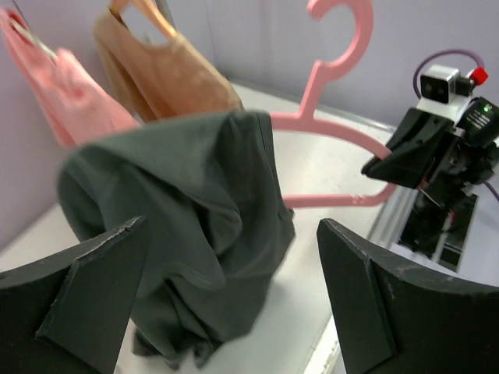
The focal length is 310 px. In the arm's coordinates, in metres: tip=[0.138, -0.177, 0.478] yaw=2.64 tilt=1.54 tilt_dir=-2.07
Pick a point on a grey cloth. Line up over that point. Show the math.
Grey cloth: pixel (198, 174)
Going straight down, the gripper lands at: (261, 367)
Error right in the image ≈ -0.036 m
Error up in the image ≈ 0.083 m
Image right, in the arm's axes = (cos(yaw), sin(yaw)) = (cos(2.64), sin(2.64)) = (-0.877, 0.481)
Image up, in the arm's axes = (-sin(yaw), cos(yaw)) = (-0.481, -0.877)
Move = error right * image right + error up * image up = -0.036 * (-0.877, 0.481) + 0.083 * (-0.481, -0.877) = (-0.008, -0.090) m
New position = tip + move = (0.138, -0.177) + (-0.008, -0.090) = (0.130, -0.267) m
Distance to move = sqrt((-0.008)^2 + (-0.090)^2) = 0.090 m
Lined up already (within 0.02 m)? 0.090 >= 0.02, so no
